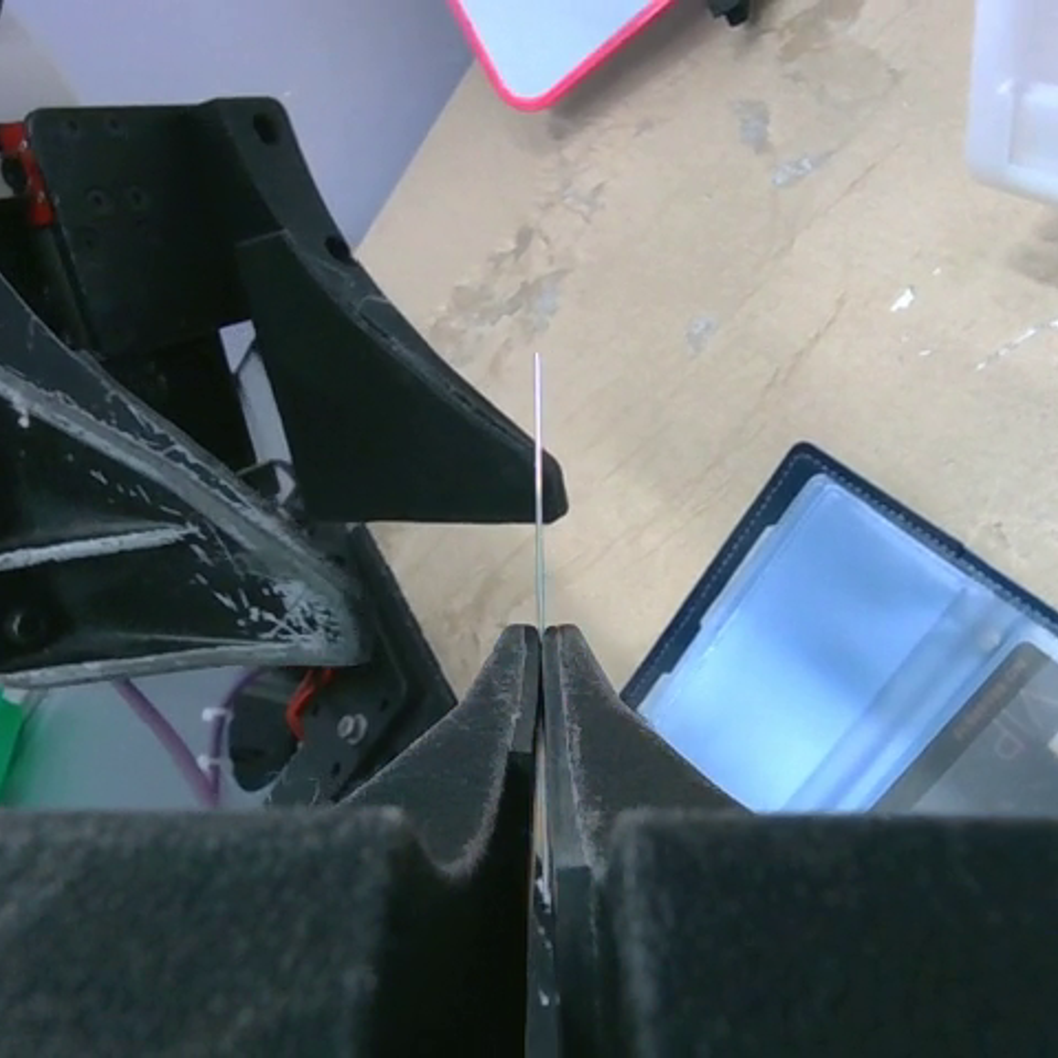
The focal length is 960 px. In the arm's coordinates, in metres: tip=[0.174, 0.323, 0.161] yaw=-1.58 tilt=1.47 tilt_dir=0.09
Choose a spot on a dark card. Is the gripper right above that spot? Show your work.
Dark card: at (1054, 752)
Spot straight below the gripper: (968, 815)
Gap right in the image ≈ 0.027 m
Gap up in the image ≈ 0.007 m
Image right, in the arm's axes = (cos(yaw), sin(yaw)) = (cos(-1.58), sin(-1.58)) = (-0.009, -1.000)
Image up, in the arm's axes = (-sin(yaw), cos(yaw)) = (1.000, -0.009)
Move = gap right × image right + gap up × image up = 0.027 × (-0.009, -1.000) + 0.007 × (1.000, -0.009) = (0.007, -0.027) m
New position = tip + move = (0.174, 0.323) + (0.007, -0.027) = (0.181, 0.296) m
Distance to move = √(0.007² + (-0.027)²) = 0.028 m
Lined up (within 0.02 m)? 0.028 ≥ 0.02, so no
